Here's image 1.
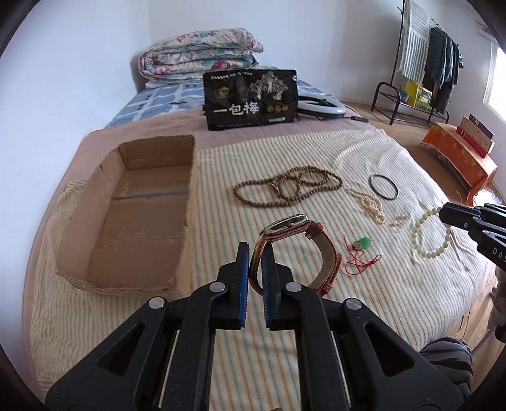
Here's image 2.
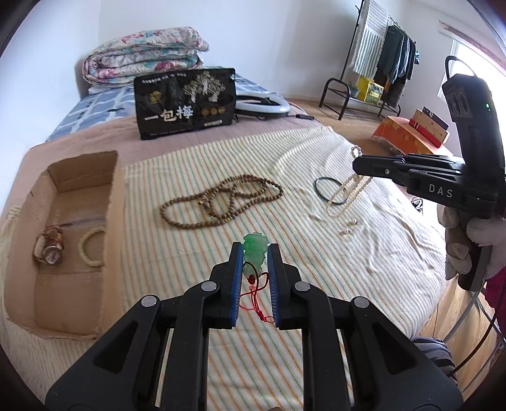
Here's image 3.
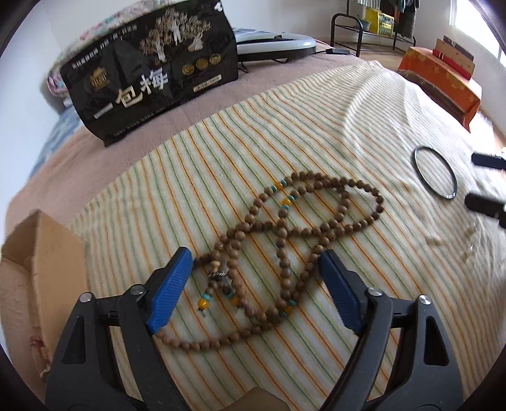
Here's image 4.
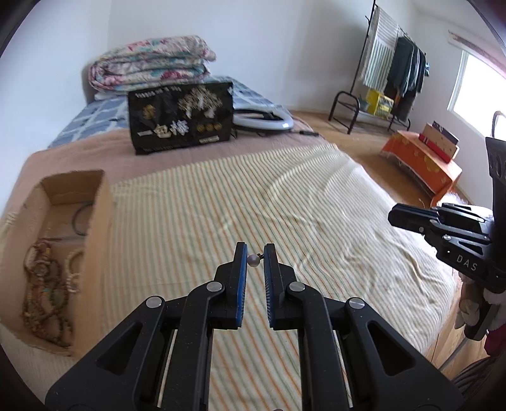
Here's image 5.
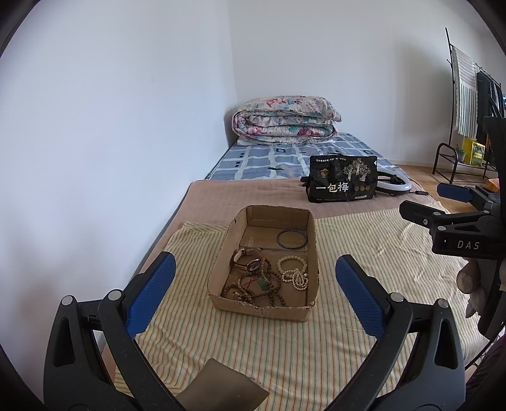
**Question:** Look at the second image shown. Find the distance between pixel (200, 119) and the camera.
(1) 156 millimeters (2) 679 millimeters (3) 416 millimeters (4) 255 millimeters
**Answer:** (3)

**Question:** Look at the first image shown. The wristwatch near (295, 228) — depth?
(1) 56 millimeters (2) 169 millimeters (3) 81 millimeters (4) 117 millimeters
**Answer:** (4)

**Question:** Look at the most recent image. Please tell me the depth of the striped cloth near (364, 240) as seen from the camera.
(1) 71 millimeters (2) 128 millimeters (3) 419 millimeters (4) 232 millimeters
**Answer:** (3)

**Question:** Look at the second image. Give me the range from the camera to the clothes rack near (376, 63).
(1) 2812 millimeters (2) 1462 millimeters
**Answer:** (2)

